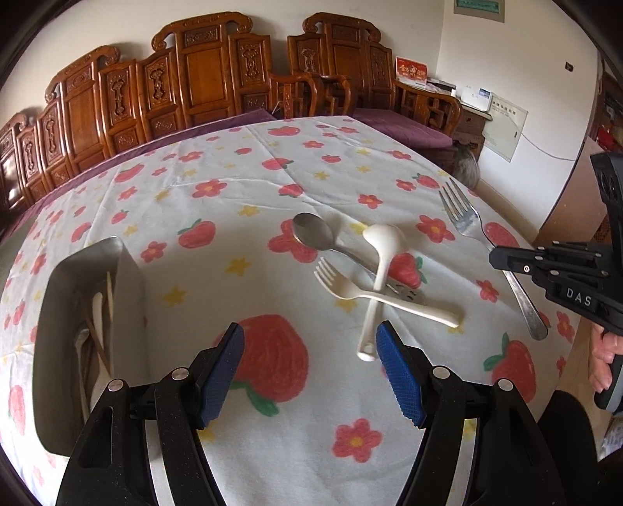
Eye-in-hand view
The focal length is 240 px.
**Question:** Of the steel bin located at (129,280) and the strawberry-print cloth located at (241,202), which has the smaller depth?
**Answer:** The steel bin sits closer.

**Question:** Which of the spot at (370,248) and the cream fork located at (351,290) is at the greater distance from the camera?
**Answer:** Looks like the spot at (370,248).

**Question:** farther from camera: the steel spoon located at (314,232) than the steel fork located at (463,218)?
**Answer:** Yes

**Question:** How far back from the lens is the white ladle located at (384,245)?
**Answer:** 234 mm from the camera.

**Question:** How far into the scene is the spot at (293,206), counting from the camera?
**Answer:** I'd estimate 304 mm.

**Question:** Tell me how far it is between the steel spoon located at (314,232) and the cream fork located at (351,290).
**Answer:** My estimate is 76 mm.

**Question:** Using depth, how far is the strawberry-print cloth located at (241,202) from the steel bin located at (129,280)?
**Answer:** Around 182 mm, point to point.

